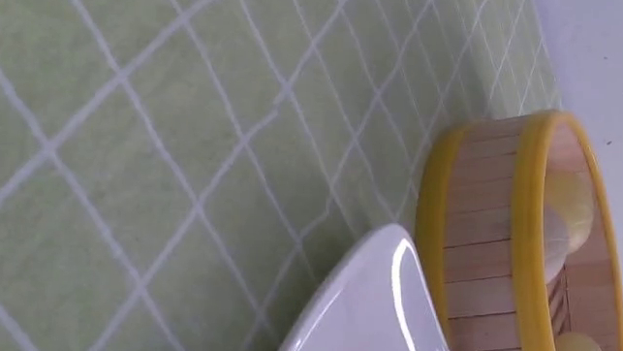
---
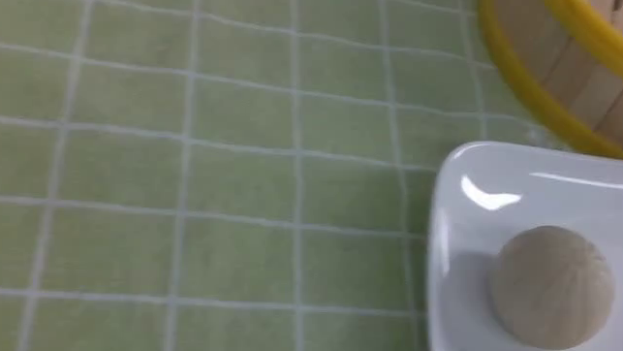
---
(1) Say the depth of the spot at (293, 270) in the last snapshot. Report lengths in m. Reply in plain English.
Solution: The depth is 0.361 m.
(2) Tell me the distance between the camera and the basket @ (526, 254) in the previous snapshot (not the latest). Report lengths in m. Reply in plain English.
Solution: It's about 0.406 m away.
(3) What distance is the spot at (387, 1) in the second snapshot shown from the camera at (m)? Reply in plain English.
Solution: Maybe 0.480 m.
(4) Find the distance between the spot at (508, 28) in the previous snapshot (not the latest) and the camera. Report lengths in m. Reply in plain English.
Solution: 0.675 m, roughly.
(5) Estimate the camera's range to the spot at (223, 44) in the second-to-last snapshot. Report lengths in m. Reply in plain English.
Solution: Somewhere near 0.322 m.
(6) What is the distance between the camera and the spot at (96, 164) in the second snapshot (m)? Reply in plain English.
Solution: 0.374 m, roughly.
